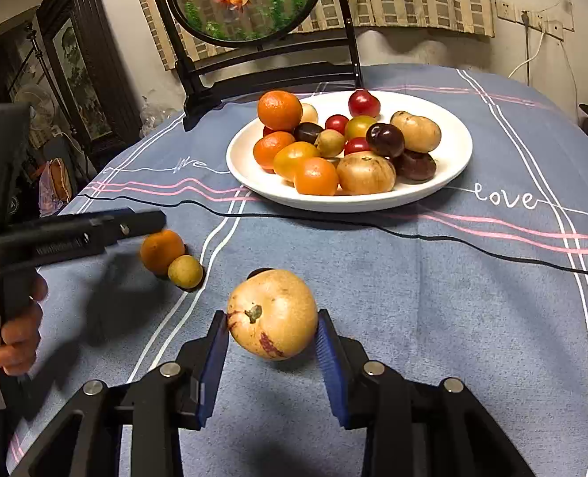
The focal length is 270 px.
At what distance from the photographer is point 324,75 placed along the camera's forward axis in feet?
1.424

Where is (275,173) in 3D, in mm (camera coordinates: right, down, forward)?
(-18, -65, 267)

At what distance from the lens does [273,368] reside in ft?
0.466

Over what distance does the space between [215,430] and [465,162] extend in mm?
255

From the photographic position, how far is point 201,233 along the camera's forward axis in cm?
23.5

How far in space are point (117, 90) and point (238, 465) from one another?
172.9 centimetres

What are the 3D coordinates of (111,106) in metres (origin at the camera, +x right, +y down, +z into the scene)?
(-1.041, -0.792, 1.183)

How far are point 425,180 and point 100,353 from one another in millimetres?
307

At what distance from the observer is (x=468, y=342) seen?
0.121 meters

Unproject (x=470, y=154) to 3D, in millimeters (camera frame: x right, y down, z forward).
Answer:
(150, -72, 188)

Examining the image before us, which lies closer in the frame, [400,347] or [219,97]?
[400,347]

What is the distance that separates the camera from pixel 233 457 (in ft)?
0.346

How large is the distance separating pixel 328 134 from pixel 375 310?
158 mm

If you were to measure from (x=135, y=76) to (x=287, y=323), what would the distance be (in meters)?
1.766

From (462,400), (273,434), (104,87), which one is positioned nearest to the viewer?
(462,400)

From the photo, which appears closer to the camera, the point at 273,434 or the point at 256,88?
the point at 273,434

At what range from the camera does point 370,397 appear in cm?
6.8

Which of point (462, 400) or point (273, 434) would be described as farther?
point (273, 434)

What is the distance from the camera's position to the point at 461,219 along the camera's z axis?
18.6 cm

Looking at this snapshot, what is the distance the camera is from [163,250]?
19.7 cm

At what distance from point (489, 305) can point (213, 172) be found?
305 mm

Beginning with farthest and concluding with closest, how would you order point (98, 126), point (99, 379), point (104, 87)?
point (98, 126)
point (104, 87)
point (99, 379)

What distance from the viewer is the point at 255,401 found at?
129mm
